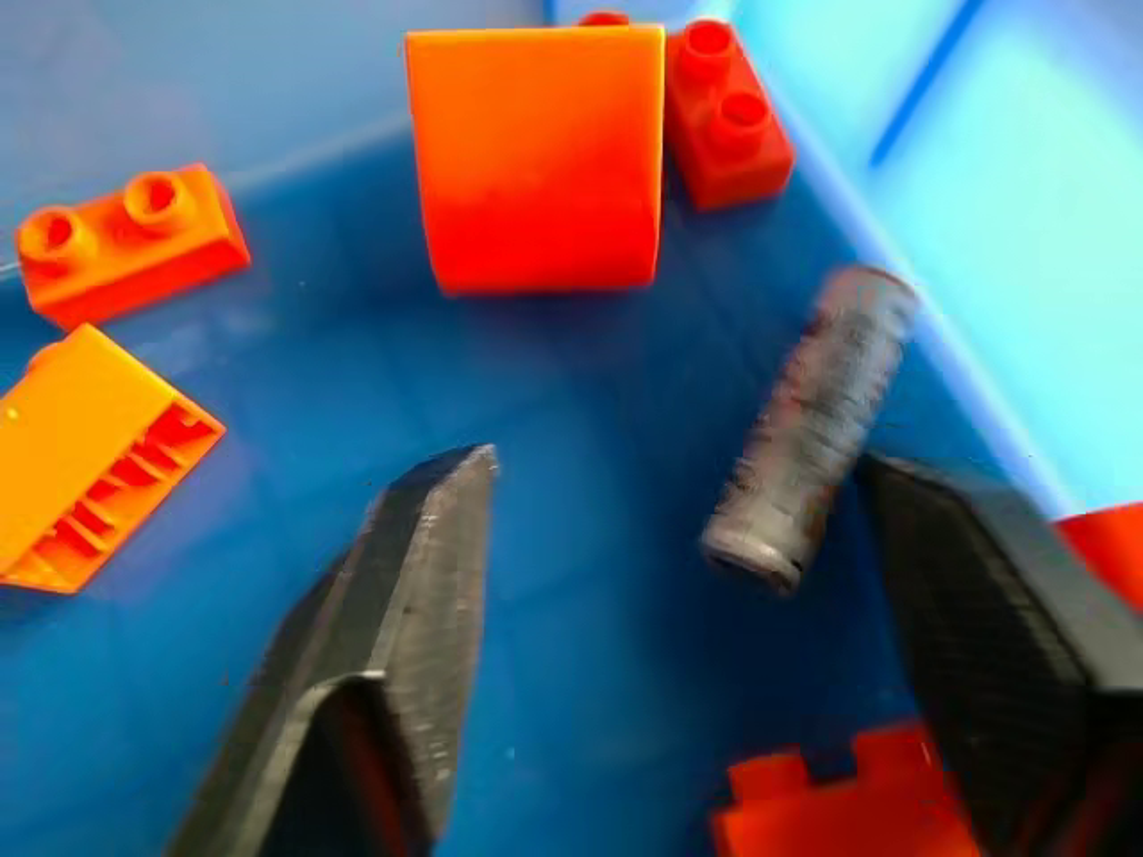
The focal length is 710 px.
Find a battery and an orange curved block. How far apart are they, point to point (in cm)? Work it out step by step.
Battery: pixel (808, 431), depth ≈ 9.4 cm
Orange curved block: pixel (538, 150), depth ≈ 10.0 cm
Gap in the image plane ≈ 5.4 cm
Depth gap = 10.0 − 9.4 = 0.6 cm
Distance = √(gap in the image plane² + depth gap²) = √(5.4² + 0.6²) = 5.4 cm
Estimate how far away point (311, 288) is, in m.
0.124
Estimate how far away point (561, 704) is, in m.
0.097
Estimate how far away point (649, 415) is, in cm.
11.2
